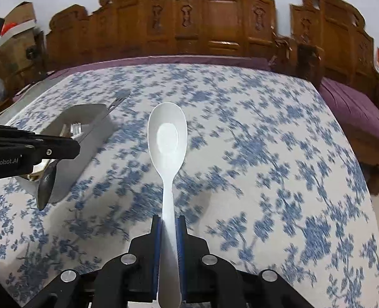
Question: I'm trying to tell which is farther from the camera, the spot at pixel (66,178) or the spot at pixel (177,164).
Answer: The spot at pixel (66,178), by depth.

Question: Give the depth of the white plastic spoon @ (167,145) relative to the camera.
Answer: Maybe 151 mm.

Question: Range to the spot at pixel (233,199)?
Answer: 244 mm.

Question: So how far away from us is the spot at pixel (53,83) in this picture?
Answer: Its depth is about 746 mm.

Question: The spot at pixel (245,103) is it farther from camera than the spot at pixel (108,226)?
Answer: yes

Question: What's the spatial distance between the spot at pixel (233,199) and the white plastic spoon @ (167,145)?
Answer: Around 136 mm, point to point.

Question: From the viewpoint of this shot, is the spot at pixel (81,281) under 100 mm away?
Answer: yes

